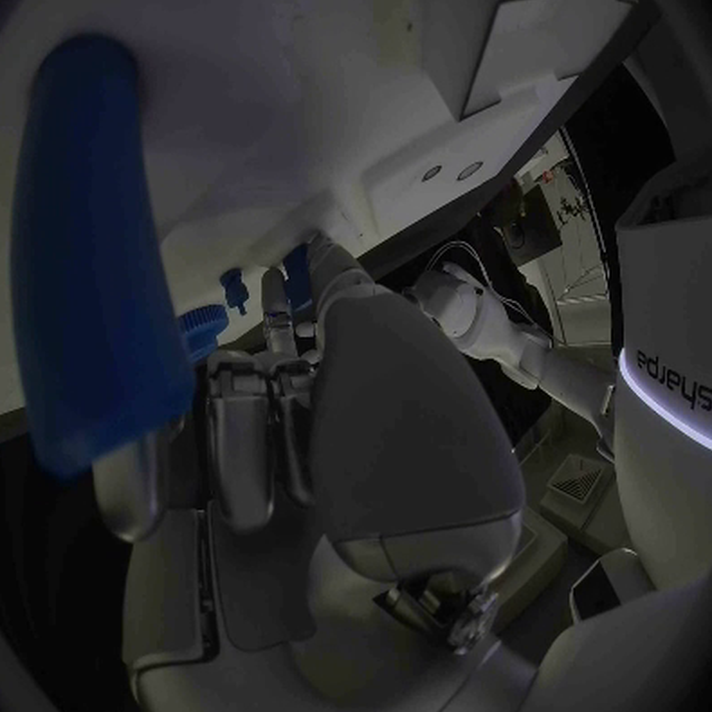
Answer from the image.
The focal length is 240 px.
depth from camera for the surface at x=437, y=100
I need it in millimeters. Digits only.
73

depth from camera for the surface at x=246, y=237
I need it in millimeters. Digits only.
104

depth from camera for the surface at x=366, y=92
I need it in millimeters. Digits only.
58

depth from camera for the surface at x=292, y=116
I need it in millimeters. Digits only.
54

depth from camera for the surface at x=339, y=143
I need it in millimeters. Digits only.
77

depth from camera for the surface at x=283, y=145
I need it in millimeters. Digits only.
64

